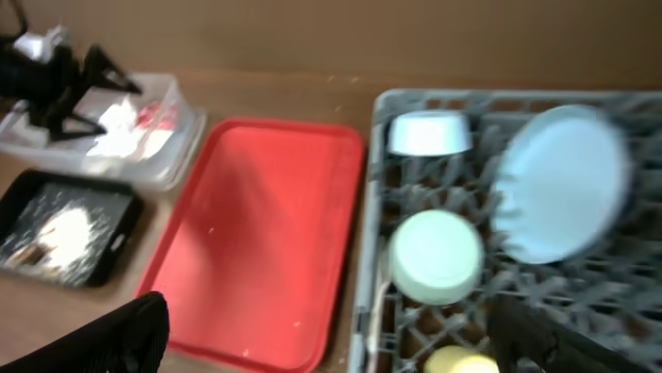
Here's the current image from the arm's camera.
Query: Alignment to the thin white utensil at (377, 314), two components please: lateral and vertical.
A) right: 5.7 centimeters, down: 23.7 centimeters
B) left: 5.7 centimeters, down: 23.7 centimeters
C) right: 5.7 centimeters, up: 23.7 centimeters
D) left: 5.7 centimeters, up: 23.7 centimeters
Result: A)
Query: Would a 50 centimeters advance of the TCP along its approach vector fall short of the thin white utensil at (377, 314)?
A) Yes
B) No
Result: B)
